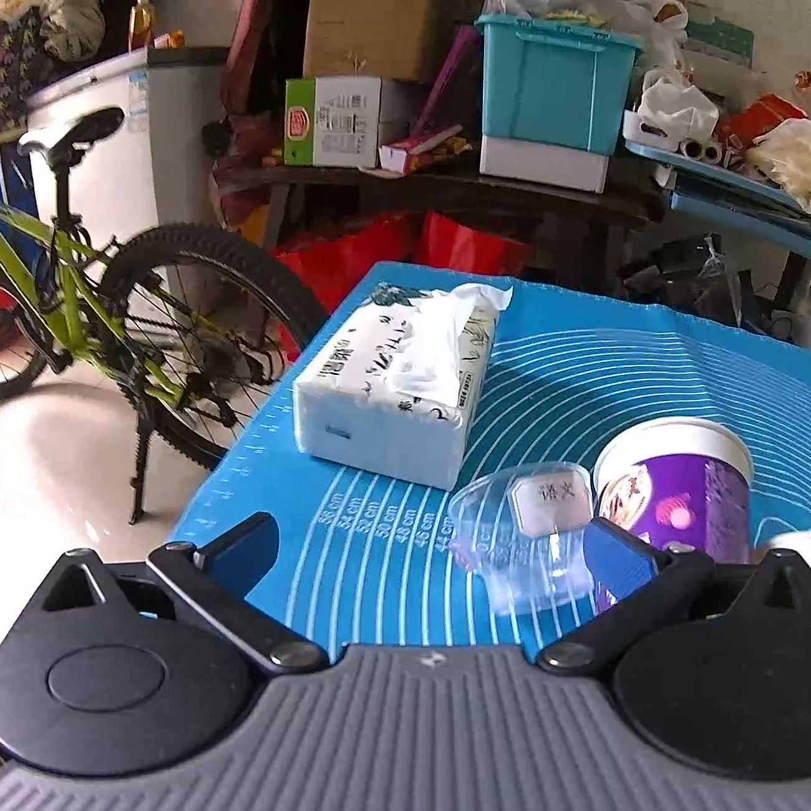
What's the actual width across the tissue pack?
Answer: about 8.3 centimetres
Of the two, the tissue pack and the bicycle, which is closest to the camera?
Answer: the tissue pack
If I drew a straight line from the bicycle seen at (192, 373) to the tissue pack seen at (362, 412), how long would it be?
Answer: about 49.4 centimetres
